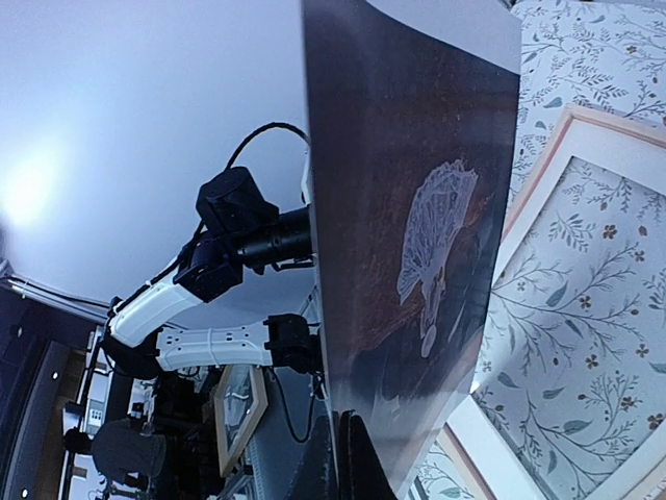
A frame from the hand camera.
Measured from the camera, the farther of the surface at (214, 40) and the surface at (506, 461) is the surface at (214, 40).
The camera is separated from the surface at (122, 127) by 520 millimeters.
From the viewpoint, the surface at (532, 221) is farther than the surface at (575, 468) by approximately 150 millimeters.
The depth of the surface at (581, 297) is 308 millimeters.
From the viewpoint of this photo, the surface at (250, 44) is 513 millimeters away.
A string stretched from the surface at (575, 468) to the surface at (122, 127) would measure 788 millimeters.
